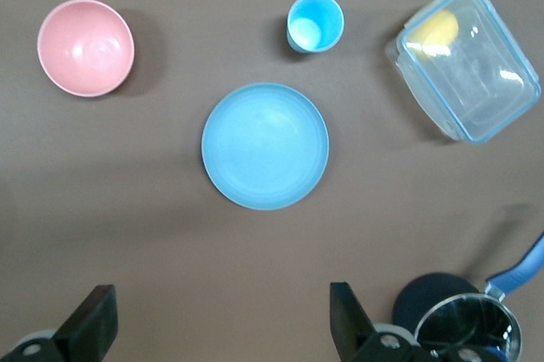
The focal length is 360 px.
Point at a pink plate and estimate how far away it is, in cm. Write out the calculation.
Location: (84, 38)
Edge pixels: (52, 80), (119, 14)
Apparent size = √((119 - 52)² + (80 - 14)²) = 94 px
True size ≈ 14.0 cm
Distance = focal length × true size / apparent size = 360 × 14.0 / 94 = 53.6 cm
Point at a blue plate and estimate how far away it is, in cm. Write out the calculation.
Location: (266, 140)
Edge pixels: (202, 146), (328, 146)
Apparent size = 328 - 202 = 126 px
True size ≈ 20.1 cm
Distance = focal length × true size / apparent size = 360 × 20.1 / 126 = 57.4 cm
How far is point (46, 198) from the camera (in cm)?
58.5
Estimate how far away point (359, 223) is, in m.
0.61
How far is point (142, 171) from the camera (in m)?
0.59
